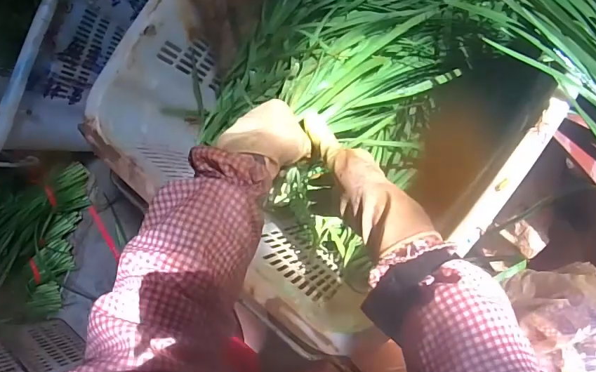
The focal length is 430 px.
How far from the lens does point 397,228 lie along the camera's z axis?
0.364m

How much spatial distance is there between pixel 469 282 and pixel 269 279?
9.15 inches

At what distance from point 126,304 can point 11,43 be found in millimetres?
512

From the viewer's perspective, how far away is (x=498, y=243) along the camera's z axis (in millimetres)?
563

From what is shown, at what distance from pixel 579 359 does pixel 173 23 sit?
0.605m

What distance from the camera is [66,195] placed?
0.866 meters

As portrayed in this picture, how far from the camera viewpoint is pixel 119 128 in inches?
21.45

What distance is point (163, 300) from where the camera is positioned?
0.956 feet

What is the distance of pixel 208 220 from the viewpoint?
33.3 cm

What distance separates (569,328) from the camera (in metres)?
0.331

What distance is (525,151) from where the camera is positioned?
391 millimetres

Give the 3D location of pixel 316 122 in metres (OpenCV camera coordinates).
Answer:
(0.020, -0.066, 0.443)

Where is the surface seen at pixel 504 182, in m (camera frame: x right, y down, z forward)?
(0.205, -0.013, 0.395)

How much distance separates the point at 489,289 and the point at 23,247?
838 mm

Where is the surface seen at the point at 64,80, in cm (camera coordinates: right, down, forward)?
(-40.2, -20.8, 67.9)

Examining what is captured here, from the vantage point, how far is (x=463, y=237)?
15.46 inches
